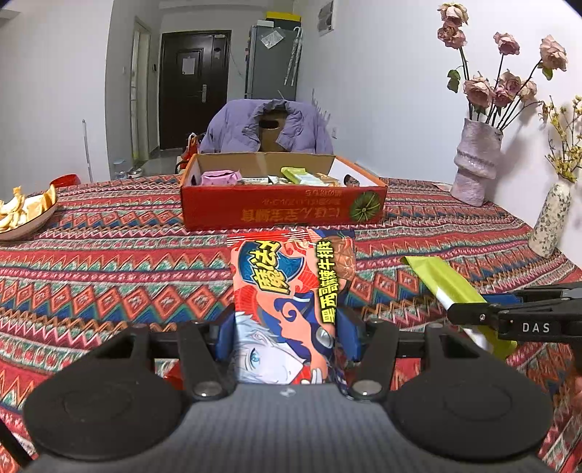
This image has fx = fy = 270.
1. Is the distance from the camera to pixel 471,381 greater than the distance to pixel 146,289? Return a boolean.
False
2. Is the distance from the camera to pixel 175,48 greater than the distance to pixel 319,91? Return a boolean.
True
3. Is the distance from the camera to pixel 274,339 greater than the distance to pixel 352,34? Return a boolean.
False
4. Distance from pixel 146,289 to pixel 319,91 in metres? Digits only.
2.31
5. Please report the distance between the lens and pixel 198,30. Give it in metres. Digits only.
3.28
